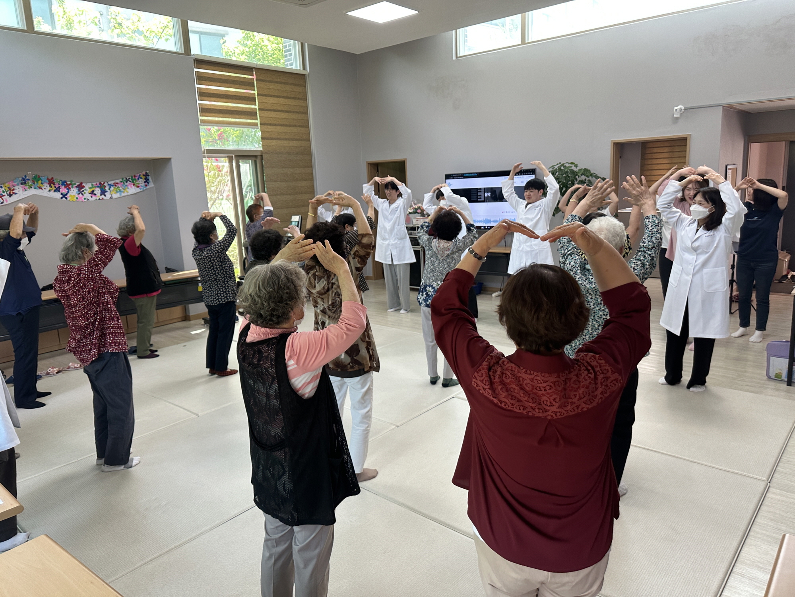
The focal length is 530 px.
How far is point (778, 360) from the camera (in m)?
4.27
